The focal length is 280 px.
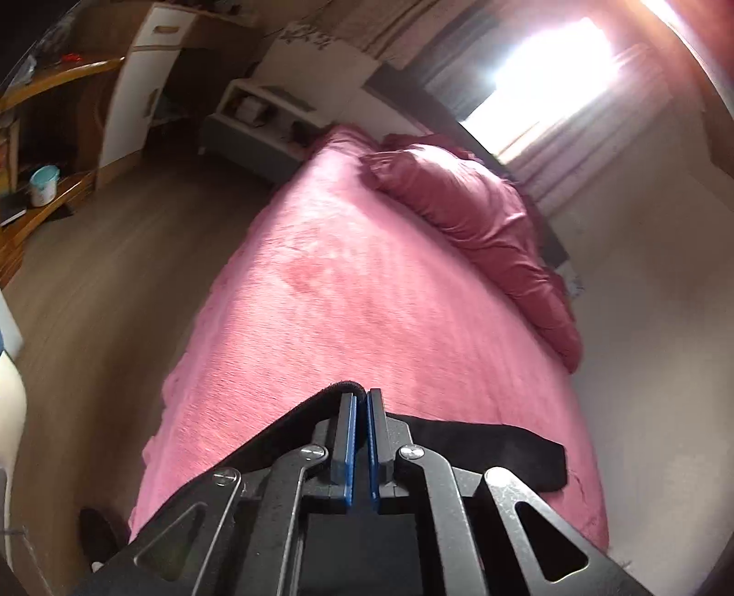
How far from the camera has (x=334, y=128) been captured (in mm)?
1079

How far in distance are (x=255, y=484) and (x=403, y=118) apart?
5.246ft

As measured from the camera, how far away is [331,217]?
532mm

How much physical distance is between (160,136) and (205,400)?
1459 millimetres

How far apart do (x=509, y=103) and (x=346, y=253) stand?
1.63 meters

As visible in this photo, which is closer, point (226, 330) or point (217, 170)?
point (226, 330)

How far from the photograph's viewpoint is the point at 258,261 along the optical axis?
36.1 centimetres

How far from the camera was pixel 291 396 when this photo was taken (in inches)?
10.89

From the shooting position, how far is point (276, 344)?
30.2 centimetres

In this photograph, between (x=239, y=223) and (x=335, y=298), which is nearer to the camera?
(x=335, y=298)

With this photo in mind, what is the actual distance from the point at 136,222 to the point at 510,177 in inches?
74.41

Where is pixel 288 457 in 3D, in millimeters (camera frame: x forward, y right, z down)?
(76, -22, 42)

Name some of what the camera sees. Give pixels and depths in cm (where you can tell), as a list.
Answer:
- red duvet (482, 216): 87.8 cm
- bright window (542, 55)

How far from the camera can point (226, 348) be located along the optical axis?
26.5 cm

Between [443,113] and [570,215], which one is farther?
[570,215]

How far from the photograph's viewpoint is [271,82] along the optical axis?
3.443ft

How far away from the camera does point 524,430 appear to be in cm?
48.1

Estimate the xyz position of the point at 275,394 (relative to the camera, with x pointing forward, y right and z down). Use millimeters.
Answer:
(267, -87, 76)
